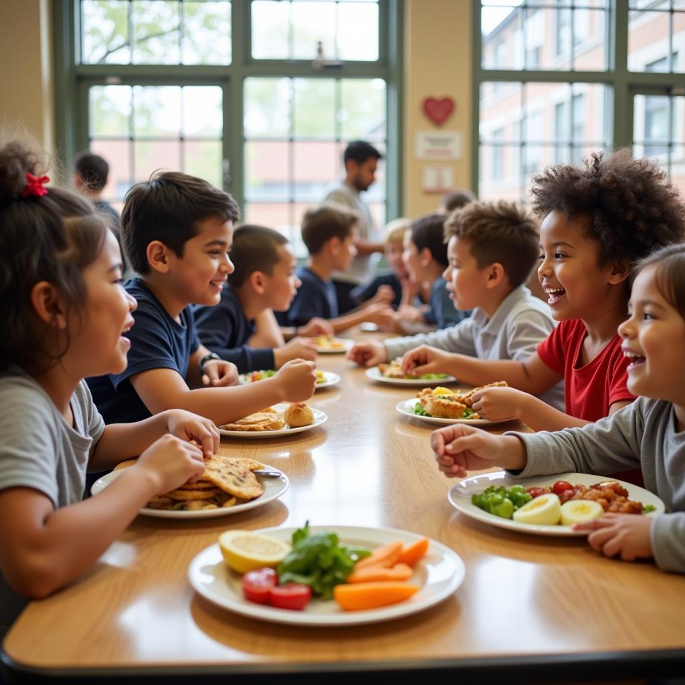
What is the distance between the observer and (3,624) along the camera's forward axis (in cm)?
135

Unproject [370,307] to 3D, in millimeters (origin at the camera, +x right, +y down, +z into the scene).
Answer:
(146, -180, 4121)

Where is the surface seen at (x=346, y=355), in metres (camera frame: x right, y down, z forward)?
(0.02, 0.05, 2.92)

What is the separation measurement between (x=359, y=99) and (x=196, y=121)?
123cm

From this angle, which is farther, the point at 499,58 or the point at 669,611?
the point at 499,58

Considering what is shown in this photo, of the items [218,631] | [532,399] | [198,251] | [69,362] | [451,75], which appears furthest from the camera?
[451,75]

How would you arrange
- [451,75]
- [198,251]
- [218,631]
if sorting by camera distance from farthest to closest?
[451,75] → [198,251] → [218,631]

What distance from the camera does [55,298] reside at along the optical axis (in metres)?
1.14

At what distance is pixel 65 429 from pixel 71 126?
5159mm

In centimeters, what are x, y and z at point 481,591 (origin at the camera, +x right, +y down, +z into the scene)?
(16, 29, 93)

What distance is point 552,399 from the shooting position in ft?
7.43

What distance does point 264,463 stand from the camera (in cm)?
151

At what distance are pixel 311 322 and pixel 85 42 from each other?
338 cm

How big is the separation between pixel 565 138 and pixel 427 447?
522 cm

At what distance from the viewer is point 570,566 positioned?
3.31 feet

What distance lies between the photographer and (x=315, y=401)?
7.19 feet

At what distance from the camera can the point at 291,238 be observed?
617 centimetres

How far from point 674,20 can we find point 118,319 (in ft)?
20.3

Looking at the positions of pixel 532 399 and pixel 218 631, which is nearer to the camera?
pixel 218 631

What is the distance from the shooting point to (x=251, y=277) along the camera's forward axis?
305 centimetres

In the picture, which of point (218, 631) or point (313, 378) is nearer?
point (218, 631)

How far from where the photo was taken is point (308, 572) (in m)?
0.92

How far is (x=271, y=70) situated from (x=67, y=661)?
5552mm
